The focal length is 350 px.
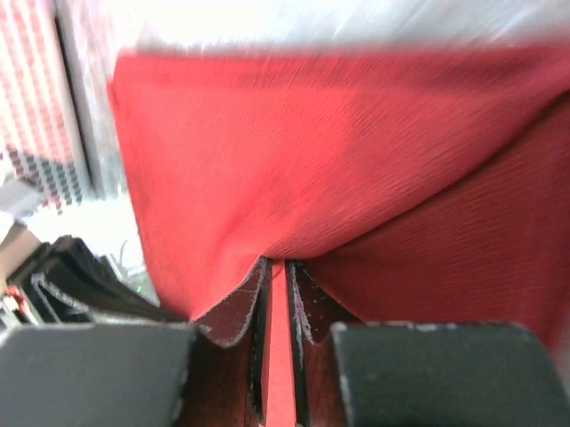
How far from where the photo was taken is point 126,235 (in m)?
0.413

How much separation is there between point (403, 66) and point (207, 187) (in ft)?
0.406

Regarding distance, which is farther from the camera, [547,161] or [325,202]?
[325,202]

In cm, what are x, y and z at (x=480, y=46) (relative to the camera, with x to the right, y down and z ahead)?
(4.4, -3.7, 7.7)

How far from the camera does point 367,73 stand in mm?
99

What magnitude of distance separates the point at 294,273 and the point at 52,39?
413mm

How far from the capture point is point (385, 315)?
0.127m

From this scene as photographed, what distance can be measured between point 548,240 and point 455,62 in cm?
4.8

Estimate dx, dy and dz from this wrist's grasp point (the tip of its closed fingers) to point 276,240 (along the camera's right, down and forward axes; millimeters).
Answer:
(-1, -9, 4)

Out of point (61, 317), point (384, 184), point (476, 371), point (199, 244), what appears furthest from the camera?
point (61, 317)

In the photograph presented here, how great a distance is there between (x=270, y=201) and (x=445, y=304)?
0.079 m

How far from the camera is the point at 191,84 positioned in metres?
0.164

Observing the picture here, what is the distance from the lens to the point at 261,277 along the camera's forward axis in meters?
0.116

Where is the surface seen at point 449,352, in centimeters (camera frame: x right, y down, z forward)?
(1.6, 1.3, 3.3)

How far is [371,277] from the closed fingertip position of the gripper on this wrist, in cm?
4.1

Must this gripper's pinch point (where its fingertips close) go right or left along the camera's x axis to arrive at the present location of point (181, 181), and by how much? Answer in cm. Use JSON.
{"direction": "left", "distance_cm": 5.9}

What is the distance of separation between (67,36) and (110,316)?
30.1 centimetres

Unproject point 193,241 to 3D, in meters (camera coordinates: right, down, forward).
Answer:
(-0.058, 0.018, 0.225)

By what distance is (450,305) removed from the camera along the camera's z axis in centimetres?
10.7

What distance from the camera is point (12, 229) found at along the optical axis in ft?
0.768

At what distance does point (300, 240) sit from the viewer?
14.1 cm

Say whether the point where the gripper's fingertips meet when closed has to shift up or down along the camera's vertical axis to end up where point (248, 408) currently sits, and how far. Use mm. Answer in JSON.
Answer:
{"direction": "down", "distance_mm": 21}

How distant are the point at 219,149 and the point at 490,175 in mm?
118

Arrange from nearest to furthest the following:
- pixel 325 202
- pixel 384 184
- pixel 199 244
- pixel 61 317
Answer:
pixel 384 184
pixel 325 202
pixel 199 244
pixel 61 317

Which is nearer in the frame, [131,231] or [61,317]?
[61,317]

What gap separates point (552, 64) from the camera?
0.224 ft
